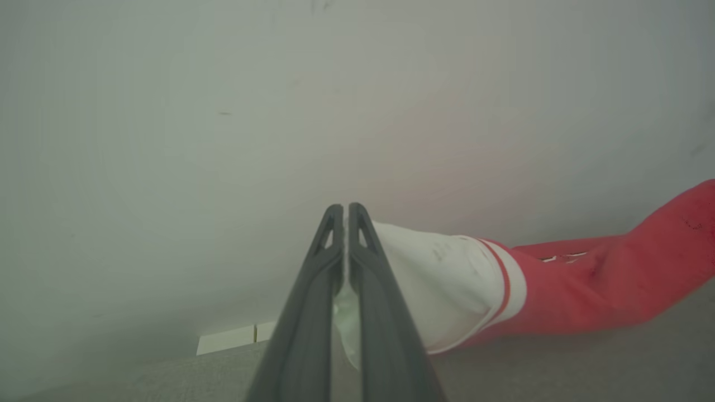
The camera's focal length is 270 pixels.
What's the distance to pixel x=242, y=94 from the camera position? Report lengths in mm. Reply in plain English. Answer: It's roughly 275 millimeters from the lens.
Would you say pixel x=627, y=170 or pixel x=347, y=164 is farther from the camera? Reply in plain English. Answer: Pixel x=627, y=170 is further.
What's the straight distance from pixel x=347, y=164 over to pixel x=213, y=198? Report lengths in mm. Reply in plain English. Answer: Roughly 165 millimeters in a straight line.
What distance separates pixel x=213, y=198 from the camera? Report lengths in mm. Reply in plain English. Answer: Looks like 323 millimeters.
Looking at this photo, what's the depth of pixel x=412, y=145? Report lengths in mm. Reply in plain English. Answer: That's 329 millimeters.
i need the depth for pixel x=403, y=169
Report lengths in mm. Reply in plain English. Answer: Pixel x=403, y=169 sits about 343 millimeters away.
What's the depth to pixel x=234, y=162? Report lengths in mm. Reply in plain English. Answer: About 307 millimeters from the camera.
